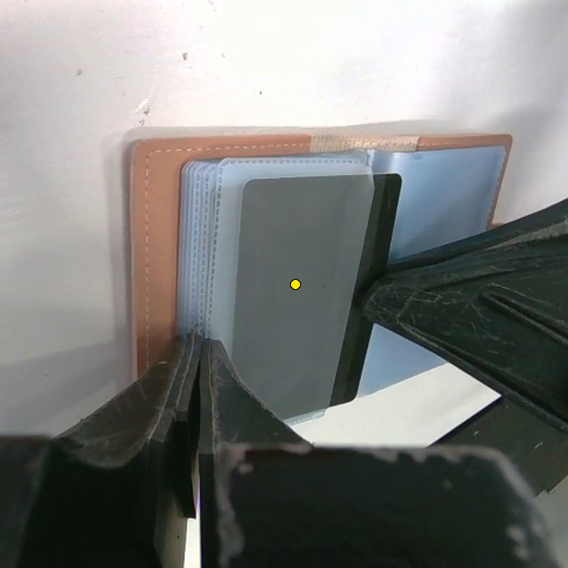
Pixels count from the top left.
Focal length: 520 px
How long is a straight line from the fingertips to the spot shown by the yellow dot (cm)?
Around 3.6 cm to the spot shown by the yellow dot.
